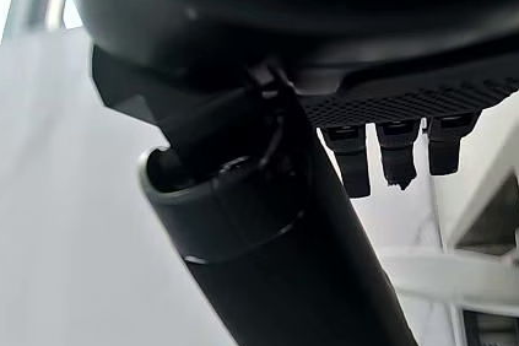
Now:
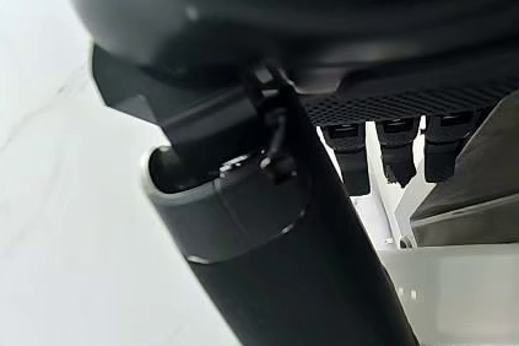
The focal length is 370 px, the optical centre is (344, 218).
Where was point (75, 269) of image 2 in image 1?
hidden
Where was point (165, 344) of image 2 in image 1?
hidden
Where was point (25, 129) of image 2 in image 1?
hidden
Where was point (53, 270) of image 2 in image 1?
hidden
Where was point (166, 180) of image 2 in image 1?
on the gripper
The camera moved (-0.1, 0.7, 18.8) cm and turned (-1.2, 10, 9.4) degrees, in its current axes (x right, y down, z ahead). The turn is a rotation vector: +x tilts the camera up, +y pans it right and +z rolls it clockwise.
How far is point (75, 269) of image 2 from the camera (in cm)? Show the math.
Same point in image 1: hidden, so can't triangulate
Estimated depth ≈ 48.9 cm
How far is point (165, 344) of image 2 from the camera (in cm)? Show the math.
Same point in image 1: hidden, so can't triangulate
Estimated depth ≈ 48.0 cm
